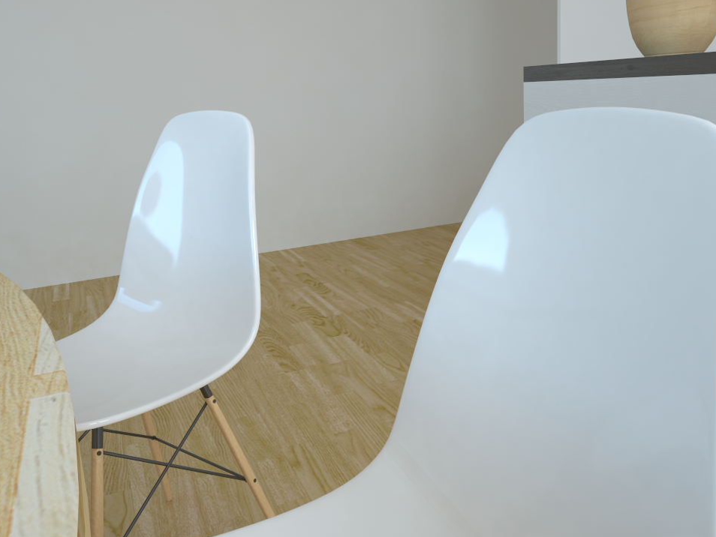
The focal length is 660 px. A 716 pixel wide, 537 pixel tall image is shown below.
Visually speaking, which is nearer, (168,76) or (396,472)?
(396,472)

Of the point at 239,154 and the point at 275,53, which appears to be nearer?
the point at 239,154

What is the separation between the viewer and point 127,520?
5.04 ft

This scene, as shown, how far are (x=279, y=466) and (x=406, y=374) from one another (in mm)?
615

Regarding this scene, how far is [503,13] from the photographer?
415 cm

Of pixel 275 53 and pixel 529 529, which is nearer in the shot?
pixel 529 529

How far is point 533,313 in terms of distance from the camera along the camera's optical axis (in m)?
0.63

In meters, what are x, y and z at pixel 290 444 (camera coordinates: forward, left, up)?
(1.81, 0.18, -0.47)

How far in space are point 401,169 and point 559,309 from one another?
3.58 meters

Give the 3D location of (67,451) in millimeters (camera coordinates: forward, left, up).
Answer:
(408, 176, -111)

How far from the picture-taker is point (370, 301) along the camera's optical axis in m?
2.92

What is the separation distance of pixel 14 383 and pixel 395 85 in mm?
3698

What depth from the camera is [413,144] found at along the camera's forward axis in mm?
4116

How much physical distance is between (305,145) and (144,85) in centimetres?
95

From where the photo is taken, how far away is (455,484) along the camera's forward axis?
706mm

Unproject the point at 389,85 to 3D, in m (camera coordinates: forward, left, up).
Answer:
(3.96, -0.19, 1.11)

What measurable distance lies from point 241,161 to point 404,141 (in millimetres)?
2970

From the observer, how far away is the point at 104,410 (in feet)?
3.39

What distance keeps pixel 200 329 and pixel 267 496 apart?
525mm

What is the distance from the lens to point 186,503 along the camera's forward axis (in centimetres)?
159

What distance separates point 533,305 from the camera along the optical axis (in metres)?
0.63

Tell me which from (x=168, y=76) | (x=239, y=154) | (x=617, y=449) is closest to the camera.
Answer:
(x=617, y=449)

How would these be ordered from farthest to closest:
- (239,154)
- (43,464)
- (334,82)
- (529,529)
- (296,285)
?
(334,82) > (296,285) > (239,154) > (529,529) > (43,464)
